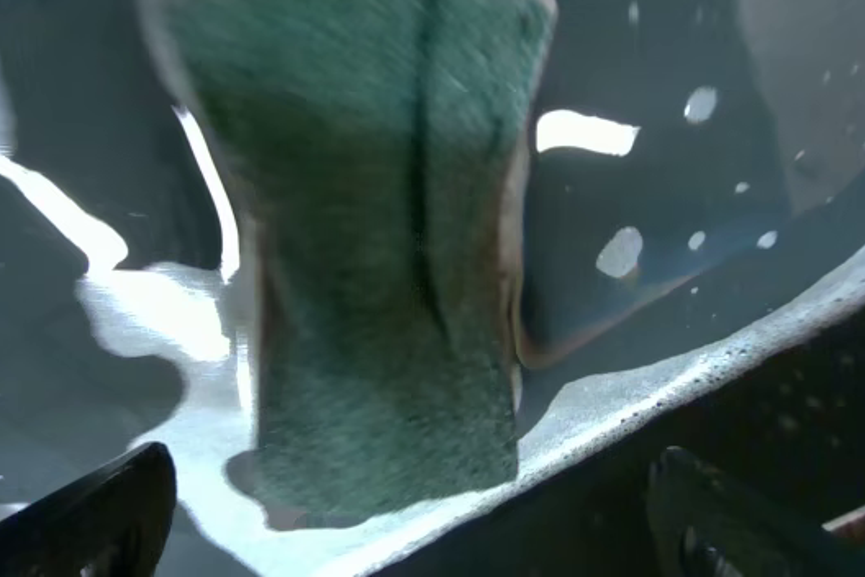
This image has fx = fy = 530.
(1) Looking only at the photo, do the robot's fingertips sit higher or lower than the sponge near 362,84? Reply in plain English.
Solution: In the photo, the robot's fingertips appear lower than the sponge near 362,84.
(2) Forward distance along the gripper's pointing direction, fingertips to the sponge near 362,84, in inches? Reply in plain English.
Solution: The sponge near 362,84 lies ahead of the gripper tips, along the gripper axis, by 0.7 in.
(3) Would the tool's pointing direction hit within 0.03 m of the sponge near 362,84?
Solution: no
